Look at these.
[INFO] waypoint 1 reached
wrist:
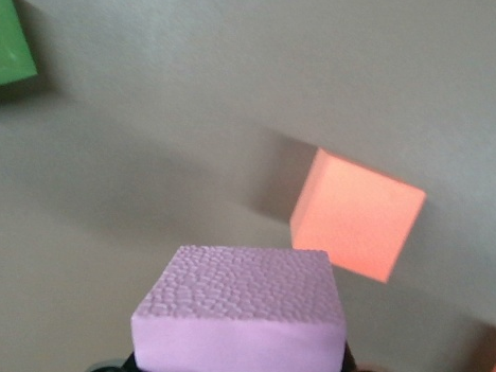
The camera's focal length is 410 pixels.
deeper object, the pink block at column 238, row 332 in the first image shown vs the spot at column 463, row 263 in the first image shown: The spot at column 463, row 263 in the first image shown
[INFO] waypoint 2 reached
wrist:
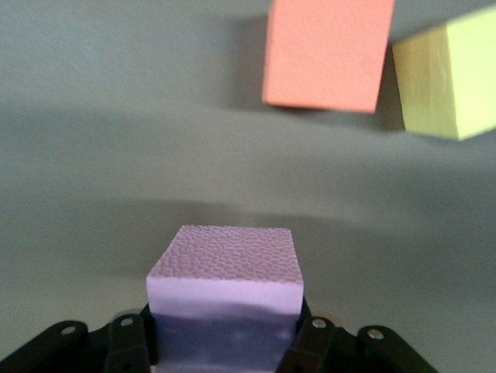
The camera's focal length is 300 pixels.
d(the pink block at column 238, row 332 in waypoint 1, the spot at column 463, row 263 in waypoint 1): 247 millimeters
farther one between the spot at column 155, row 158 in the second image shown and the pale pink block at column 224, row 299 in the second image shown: The spot at column 155, row 158 in the second image shown
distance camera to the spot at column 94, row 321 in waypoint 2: 264 millimeters
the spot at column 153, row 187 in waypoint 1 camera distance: 307 millimeters
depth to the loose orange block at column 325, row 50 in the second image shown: 153 millimeters
